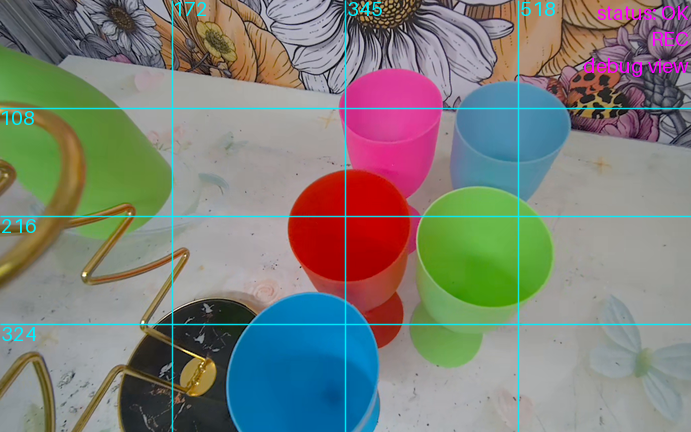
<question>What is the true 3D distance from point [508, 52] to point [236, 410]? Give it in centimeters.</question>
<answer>47.9 centimetres</answer>
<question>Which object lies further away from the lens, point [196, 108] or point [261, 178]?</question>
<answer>point [196, 108]</answer>
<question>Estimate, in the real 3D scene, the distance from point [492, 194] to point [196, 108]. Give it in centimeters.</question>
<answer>50.5 centimetres</answer>
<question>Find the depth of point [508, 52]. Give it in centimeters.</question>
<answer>44.6 centimetres</answer>
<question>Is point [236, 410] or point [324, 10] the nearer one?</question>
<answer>point [236, 410]</answer>
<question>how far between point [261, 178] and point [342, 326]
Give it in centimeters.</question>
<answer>30.7 centimetres</answer>
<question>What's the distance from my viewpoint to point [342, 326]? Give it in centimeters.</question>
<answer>22.1 centimetres</answer>
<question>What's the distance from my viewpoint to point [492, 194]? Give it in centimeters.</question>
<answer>22.6 centimetres</answer>
